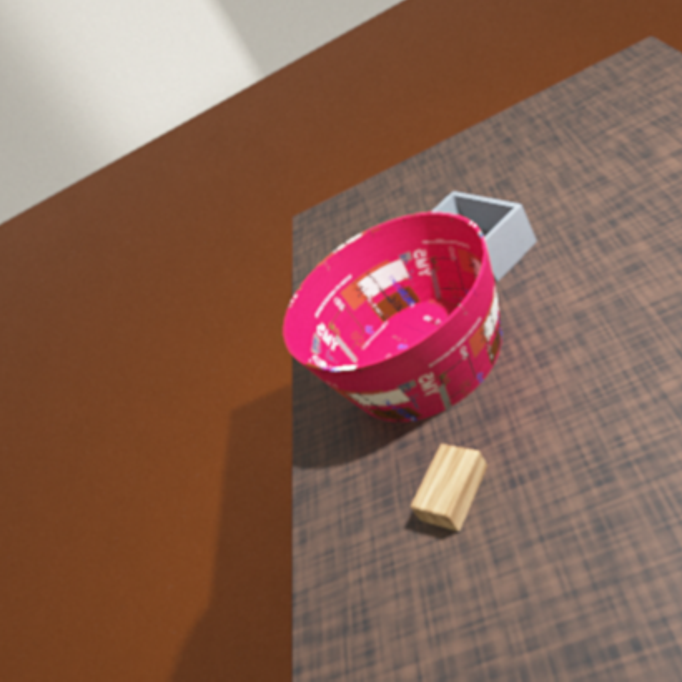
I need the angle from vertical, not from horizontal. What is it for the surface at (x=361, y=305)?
14°

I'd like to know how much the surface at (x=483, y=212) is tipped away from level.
90°

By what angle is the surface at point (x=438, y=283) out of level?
76°

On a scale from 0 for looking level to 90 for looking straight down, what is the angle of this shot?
35°

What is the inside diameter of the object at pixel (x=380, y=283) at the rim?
8.5 inches

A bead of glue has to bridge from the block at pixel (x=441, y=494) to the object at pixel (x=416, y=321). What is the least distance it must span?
2.0 inches

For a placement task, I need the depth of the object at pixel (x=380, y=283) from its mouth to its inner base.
4.1 inches

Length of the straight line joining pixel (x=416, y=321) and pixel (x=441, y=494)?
9.9 inches

